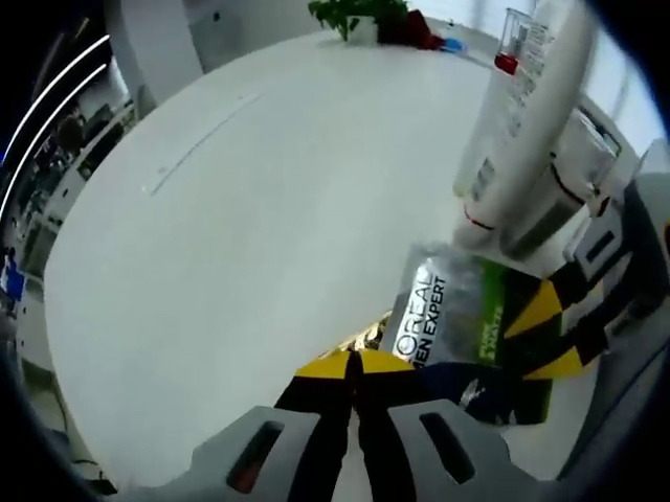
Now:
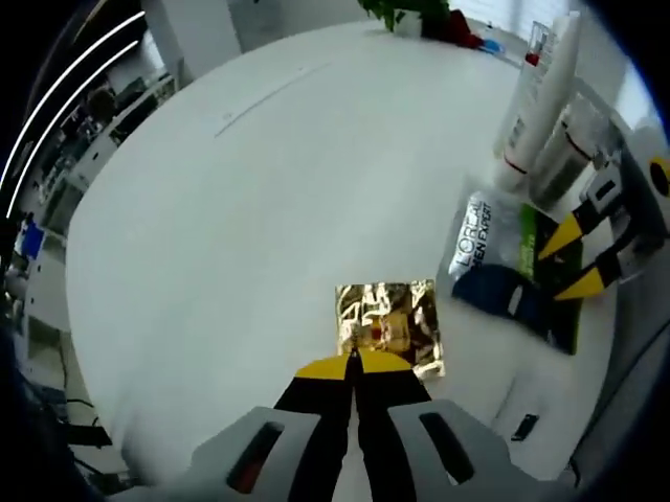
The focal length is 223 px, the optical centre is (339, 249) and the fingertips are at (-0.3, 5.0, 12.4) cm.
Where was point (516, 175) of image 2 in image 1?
[481, 231]
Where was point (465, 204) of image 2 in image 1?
[410, 282]
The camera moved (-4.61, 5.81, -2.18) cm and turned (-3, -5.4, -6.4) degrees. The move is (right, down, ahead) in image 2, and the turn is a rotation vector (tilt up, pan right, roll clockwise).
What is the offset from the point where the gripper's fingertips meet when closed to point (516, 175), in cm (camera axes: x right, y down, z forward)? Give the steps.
Same point in image 1: (481, 231)
Lens distortion: too large to triangulate
Depth ≈ 14.0 cm
Right of the camera ≈ 15.5 cm
Down from the camera ≈ -6.5 cm
Offset = (right, down, depth) − fingertips = (15.5, -6.5, 14.0) − (-0.3, 5.0, 12.4) = (15.8, -11.5, 1.6) cm
Between the fingers? no
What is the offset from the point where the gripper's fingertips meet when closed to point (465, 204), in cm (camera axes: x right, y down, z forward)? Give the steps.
Same point in image 1: (410, 282)
Lens distortion: too large to triangulate
Depth ≈ 16.0 cm
Right of the camera ≈ 10.4 cm
Down from the camera ≈ -3.7 cm
Offset = (right, down, depth) − fingertips = (10.4, -3.7, 16.0) − (-0.3, 5.0, 12.4) = (10.7, -8.7, 3.6) cm
Between the fingers? no
